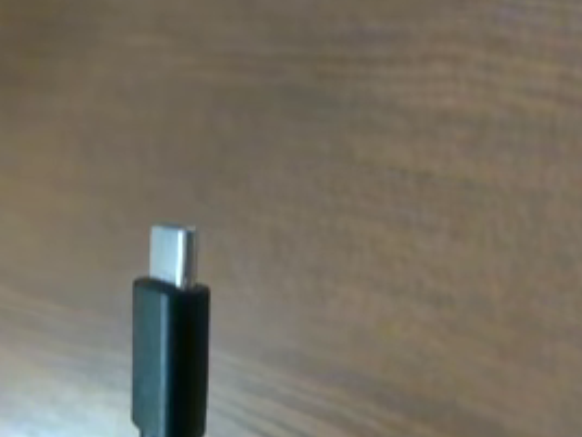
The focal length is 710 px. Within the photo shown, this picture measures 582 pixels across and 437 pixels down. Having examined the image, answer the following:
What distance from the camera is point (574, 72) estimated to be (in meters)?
0.28

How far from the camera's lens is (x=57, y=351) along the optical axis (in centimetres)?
39.4

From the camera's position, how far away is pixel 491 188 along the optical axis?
11.46 inches

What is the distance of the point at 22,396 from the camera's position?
402mm

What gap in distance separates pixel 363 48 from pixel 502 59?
2.34 inches

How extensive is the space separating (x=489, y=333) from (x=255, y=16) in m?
0.19

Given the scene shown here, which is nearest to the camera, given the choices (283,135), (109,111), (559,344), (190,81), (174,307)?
(174,307)

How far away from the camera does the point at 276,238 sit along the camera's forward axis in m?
0.33

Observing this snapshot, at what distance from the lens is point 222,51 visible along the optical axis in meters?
0.36

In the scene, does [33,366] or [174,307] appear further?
[33,366]

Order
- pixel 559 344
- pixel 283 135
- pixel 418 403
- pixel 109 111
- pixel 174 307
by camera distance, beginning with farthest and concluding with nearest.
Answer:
pixel 109 111
pixel 283 135
pixel 418 403
pixel 559 344
pixel 174 307

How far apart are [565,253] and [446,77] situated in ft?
0.28

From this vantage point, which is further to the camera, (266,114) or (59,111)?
(59,111)

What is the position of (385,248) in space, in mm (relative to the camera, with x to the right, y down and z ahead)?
(38, 13, 308)

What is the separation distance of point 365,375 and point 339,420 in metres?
0.02

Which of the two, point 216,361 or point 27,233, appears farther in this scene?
point 27,233

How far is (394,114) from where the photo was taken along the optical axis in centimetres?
31.5

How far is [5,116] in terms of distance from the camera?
0.44 m

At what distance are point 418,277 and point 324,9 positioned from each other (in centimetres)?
13.1

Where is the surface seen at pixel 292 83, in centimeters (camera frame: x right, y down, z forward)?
(-0.1, -6.3, 34.2)

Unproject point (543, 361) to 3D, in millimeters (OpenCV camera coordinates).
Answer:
(91, 53, 272)

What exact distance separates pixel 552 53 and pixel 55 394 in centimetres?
30.2

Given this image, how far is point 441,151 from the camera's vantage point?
0.30 m
